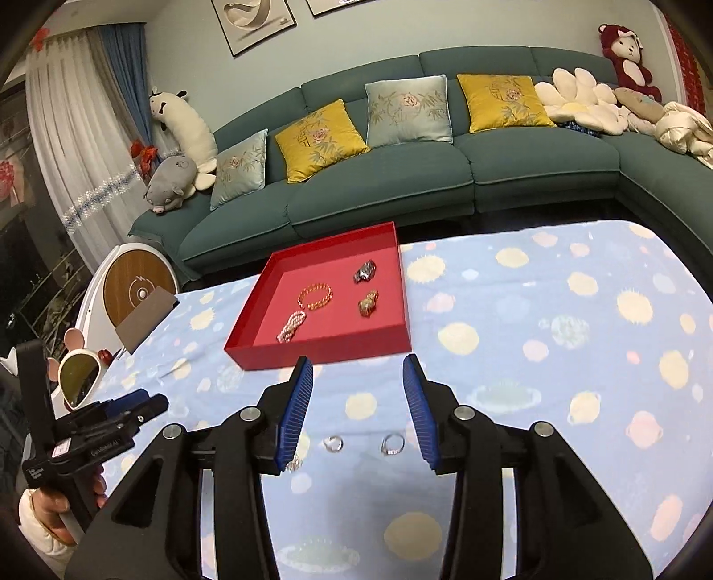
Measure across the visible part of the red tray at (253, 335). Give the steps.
True size ≈ 24.9 cm
Edges: (242, 308), (404, 286)
Size in pixels = √((404 - 242)² + (308 - 286)²) = 163 px
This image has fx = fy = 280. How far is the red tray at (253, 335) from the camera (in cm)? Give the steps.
Distance = focal length · true size / size in pixels = 280 · 24.9 / 163 = 42.8 cm
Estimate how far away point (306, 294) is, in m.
0.457
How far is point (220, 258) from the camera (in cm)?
118.9
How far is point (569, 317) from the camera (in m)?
0.251
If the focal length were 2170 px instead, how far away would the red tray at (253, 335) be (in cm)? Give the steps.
Distance = focal length · true size / size in pixels = 2170 · 24.9 / 163 = 331.5 cm
